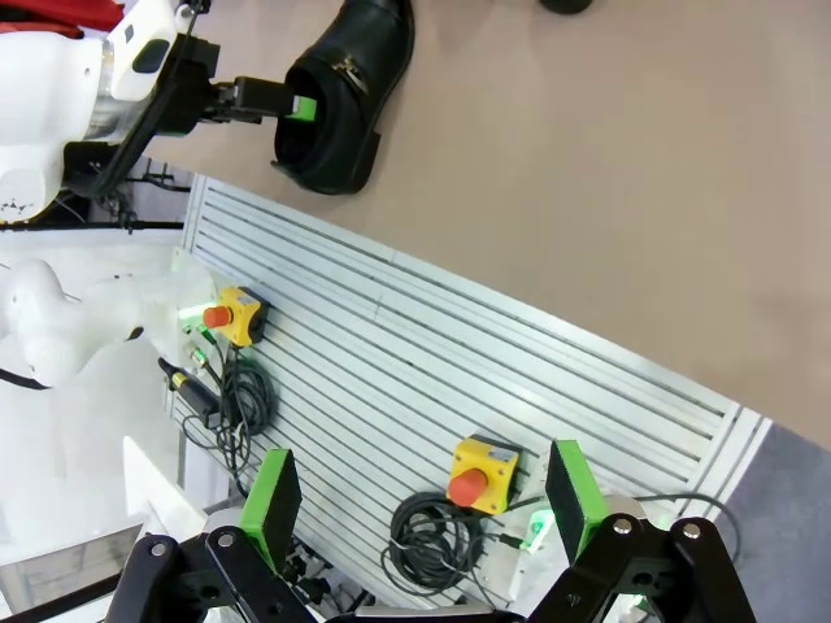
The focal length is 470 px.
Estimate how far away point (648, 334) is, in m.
0.364
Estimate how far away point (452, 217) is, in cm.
44.5
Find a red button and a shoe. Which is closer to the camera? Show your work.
Red button: pixel (469, 486), depth ≈ 52.1 cm
Shoe: pixel (356, 64), depth ≈ 40.2 cm
Comparison: 40.2 < 52.1
Answer: shoe
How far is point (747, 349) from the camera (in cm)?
32.0
